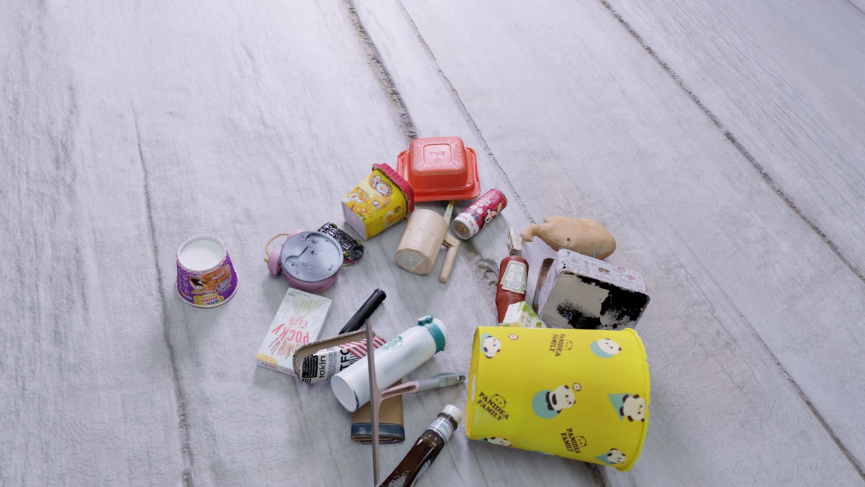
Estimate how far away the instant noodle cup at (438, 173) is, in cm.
136.6
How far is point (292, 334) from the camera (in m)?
1.093
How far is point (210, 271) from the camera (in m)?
1.063
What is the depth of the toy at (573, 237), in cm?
126.7
